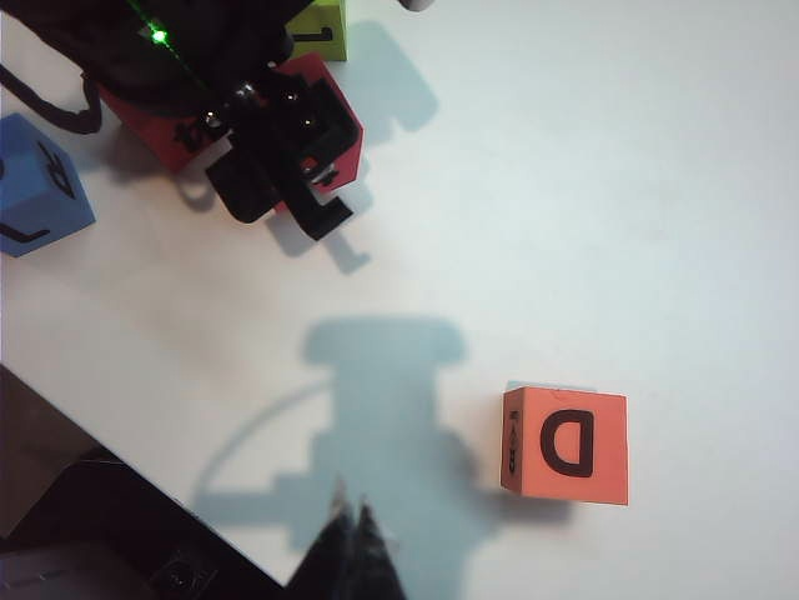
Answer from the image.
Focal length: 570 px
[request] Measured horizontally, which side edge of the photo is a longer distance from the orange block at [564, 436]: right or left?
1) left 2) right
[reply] 1
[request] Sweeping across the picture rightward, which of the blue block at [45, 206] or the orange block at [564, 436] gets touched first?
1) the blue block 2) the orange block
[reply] 1
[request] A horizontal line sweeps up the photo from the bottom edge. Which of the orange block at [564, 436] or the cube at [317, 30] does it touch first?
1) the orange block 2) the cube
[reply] 1
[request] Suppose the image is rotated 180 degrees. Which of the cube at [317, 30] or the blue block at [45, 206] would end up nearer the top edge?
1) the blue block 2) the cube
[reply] 1
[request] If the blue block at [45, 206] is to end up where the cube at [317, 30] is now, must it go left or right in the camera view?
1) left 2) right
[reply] 2
